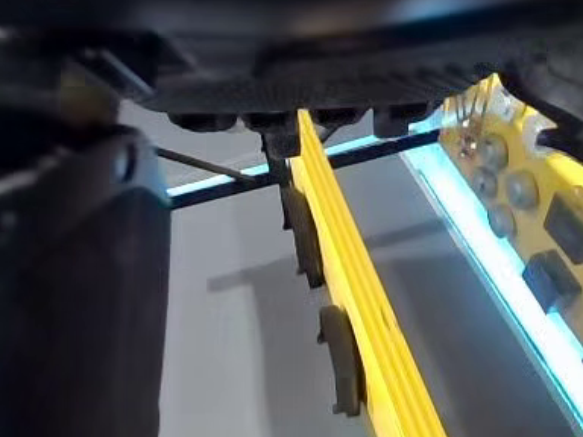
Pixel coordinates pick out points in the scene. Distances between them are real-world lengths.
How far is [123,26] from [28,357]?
0.037 meters

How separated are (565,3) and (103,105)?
2.32 inches

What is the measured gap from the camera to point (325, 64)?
6.2 centimetres

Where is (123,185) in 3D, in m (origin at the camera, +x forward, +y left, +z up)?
(0.059, 0.022, 0.004)

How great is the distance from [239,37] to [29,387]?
0.045m

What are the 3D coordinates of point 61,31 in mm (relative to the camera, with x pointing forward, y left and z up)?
(51, 27, 22)

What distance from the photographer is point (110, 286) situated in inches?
2.22

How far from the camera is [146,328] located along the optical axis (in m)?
0.063

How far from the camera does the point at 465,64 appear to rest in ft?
0.208

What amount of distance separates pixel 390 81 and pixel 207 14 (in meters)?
0.029

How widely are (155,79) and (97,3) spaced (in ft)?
0.041

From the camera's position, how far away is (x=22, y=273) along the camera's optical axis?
0.144 feet

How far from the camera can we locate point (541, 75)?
4.78 inches

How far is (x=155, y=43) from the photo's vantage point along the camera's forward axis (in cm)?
5.4

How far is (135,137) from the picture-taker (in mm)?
64

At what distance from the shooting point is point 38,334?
4.6 cm

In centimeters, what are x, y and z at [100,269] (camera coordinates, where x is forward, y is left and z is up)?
(5.5, 2.4, -0.7)

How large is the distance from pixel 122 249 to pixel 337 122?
0.180ft
